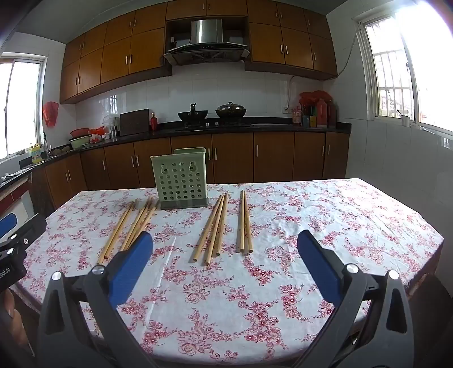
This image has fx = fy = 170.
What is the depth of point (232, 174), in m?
1.630
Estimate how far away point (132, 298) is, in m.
0.181
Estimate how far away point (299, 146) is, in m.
1.570
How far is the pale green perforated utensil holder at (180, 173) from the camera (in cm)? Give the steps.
True span: about 12.6 cm
Edges: (155, 180), (206, 176)
Apparent span = sqrt((206 - 155)^2 + (180 - 176)^2) = 51 px
Depth = focal length * true span / apparent span = 170 * 12.6 / 51 = 42.0 cm
